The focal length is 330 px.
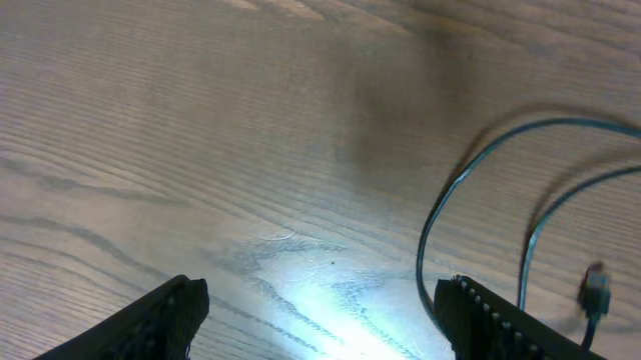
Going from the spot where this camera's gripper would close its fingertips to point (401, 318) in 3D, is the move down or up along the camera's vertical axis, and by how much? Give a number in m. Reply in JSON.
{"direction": "down", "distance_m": 0.074}

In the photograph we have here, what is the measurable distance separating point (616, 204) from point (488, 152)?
0.096 m

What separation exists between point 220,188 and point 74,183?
0.485 feet

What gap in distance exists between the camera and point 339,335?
25.9cm

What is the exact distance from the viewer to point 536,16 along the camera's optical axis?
25.0 centimetres

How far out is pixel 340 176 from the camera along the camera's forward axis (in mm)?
266

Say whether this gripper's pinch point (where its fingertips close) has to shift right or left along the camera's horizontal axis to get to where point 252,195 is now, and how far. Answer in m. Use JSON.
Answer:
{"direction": "left", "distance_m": 0.058}

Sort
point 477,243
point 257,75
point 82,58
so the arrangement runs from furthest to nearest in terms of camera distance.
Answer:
1. point 82,58
2. point 257,75
3. point 477,243

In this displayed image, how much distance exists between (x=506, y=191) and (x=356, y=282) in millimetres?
135

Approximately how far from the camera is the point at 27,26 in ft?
1.056

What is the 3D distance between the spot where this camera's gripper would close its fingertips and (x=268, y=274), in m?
0.186

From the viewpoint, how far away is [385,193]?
260 millimetres

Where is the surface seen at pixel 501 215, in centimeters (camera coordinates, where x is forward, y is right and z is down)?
(24.6, 13.6, 2.7)

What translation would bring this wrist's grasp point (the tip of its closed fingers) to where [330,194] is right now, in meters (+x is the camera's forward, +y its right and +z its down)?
(0.171, 0.007, -0.022)

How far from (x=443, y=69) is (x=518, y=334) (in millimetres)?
235

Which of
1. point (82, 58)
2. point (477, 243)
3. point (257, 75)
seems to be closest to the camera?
point (477, 243)

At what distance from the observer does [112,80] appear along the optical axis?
30.4 cm

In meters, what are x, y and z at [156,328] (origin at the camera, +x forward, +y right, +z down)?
(0.076, -0.039, 0.035)

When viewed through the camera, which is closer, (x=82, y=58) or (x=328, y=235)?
(x=328, y=235)

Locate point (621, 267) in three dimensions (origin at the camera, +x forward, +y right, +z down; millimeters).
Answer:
(231, 215, 63)

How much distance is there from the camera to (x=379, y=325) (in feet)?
0.836

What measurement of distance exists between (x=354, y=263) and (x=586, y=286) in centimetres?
16.9

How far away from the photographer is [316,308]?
0.863 ft

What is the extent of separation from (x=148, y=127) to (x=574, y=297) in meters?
0.372

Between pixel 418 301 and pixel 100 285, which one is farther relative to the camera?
pixel 100 285

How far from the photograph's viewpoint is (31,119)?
0.315 m
